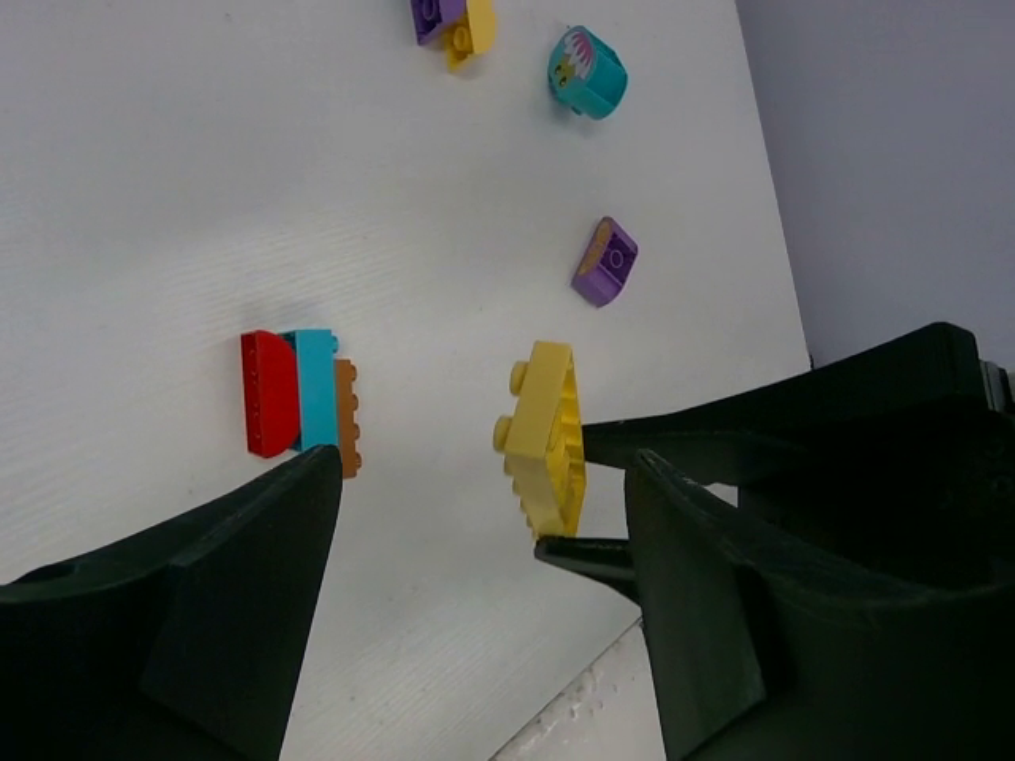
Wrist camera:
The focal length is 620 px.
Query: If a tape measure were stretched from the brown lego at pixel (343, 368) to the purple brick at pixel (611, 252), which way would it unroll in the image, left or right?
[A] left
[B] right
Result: [B] right
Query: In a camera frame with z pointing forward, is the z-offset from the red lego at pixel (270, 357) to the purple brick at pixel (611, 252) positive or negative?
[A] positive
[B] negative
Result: [A] positive
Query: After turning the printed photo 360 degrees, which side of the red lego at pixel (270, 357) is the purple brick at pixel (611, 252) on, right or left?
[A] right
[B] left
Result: [A] right
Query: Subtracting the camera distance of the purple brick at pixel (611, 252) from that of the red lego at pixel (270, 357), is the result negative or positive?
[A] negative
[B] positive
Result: [A] negative
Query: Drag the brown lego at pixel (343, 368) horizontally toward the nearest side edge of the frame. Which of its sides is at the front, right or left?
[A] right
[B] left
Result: [B] left
